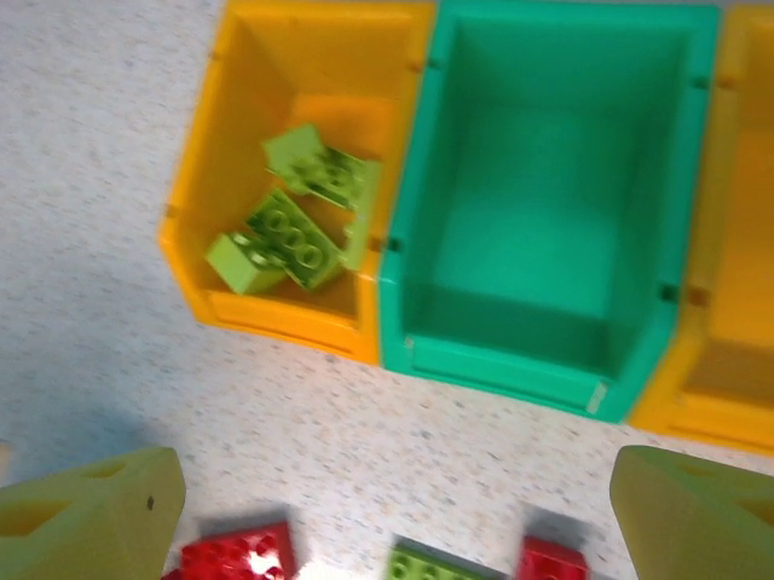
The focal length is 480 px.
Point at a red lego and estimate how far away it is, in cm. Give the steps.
Position in the image: (547, 561)
Edge pixels: (520, 558), (583, 558)
Size in the image = 583 − 520 = 63 px
Actual size ≈ 3.1 cm
Distance from the camera = focal length × actual size ÷ size in the image = 480 × 3.1 ÷ 63 = 23.6 cm
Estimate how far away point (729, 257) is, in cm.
24.7
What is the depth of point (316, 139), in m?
0.266
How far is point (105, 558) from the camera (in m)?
0.070
